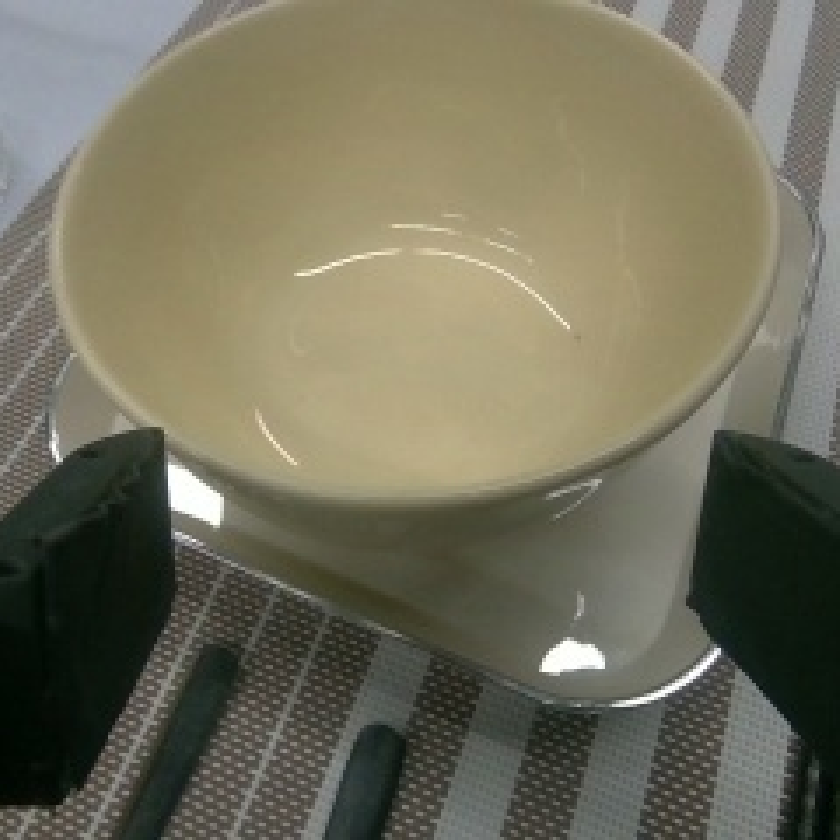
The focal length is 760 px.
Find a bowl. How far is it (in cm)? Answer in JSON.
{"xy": [411, 264], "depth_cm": 19.4}
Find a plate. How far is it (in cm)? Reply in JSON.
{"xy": [603, 614], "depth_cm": 15.5}
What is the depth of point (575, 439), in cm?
17.0
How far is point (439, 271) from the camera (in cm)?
19.4
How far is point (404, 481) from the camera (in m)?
0.17
